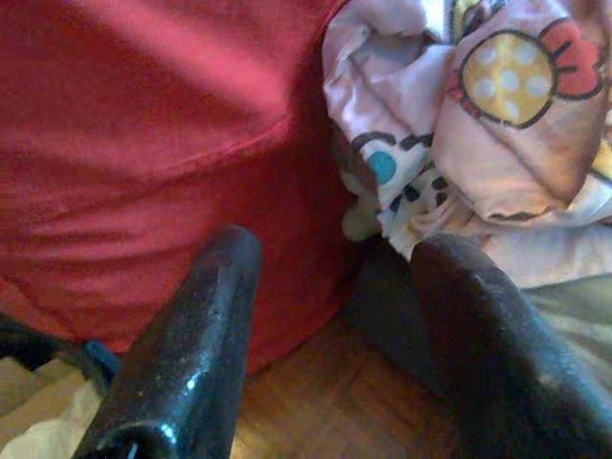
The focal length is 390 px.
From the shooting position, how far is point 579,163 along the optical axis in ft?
0.763

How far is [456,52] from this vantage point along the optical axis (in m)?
0.276

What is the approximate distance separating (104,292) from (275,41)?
223 millimetres

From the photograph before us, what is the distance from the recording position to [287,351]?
587 mm

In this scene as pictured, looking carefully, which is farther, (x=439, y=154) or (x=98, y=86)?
(x=439, y=154)

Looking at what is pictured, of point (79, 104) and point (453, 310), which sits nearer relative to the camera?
point (453, 310)

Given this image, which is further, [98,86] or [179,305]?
[98,86]

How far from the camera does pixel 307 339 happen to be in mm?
624

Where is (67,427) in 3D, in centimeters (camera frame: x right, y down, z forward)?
(-24.7, 20.4, 39.3)

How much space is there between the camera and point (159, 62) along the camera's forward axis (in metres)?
0.176

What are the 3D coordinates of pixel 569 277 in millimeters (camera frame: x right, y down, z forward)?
(195, 35, 281)

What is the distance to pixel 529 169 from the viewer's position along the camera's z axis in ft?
0.817

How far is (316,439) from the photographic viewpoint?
22.31 inches

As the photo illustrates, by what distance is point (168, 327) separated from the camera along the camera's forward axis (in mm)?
62

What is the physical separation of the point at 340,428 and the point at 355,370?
0.293 ft

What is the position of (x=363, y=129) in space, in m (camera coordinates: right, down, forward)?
(0.043, -0.076, 0.291)

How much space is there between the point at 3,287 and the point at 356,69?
0.294 meters

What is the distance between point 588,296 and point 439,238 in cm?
28.0

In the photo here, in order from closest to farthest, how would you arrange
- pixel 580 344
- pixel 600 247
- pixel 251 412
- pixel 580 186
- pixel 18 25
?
pixel 18 25 → pixel 580 186 → pixel 600 247 → pixel 580 344 → pixel 251 412

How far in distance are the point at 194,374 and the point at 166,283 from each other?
0.987 ft

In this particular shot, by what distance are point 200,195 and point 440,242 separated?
0.228 meters

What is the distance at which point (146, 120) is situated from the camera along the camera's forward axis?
20.1 centimetres

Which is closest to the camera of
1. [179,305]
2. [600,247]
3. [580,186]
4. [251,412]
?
[179,305]
